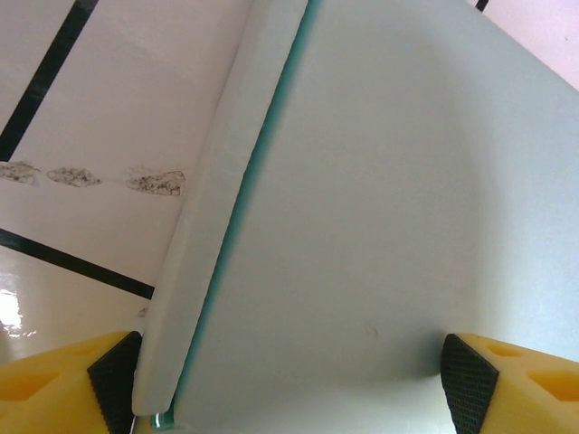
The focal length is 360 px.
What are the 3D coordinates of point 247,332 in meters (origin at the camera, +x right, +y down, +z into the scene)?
(-0.009, 0.026, 0.081)

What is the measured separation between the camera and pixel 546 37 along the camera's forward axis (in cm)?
14.2

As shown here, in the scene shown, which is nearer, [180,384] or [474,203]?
[180,384]

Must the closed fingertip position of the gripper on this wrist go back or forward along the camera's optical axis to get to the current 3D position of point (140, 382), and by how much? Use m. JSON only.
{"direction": "back", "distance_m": 0.018}

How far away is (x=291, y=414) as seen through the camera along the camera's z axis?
0.275ft

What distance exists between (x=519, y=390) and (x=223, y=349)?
0.058 m

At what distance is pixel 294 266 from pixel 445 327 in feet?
0.152

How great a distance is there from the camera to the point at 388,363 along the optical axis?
0.301 ft

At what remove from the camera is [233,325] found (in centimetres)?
8.0

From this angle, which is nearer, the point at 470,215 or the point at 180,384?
the point at 180,384

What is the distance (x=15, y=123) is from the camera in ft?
0.278

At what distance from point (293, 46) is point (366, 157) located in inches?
1.41

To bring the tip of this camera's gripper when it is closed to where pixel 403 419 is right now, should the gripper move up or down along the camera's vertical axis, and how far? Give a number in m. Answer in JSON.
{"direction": "down", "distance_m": 0.019}

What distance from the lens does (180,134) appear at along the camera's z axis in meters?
0.099

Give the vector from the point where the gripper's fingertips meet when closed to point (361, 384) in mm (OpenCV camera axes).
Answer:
(17, 7, -4)

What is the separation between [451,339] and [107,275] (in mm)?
93

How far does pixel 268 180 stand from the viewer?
87mm

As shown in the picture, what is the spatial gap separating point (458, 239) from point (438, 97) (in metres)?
0.043

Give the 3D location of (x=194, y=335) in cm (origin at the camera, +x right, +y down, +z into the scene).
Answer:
(-2.0, 2.5, 7.7)

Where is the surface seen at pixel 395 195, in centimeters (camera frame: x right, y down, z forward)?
(2.9, -0.6, 9.7)

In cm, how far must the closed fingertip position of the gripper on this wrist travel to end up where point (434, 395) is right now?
4.1

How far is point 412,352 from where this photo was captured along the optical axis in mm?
94

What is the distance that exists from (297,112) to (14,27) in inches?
2.67

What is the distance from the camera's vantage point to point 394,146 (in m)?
0.100
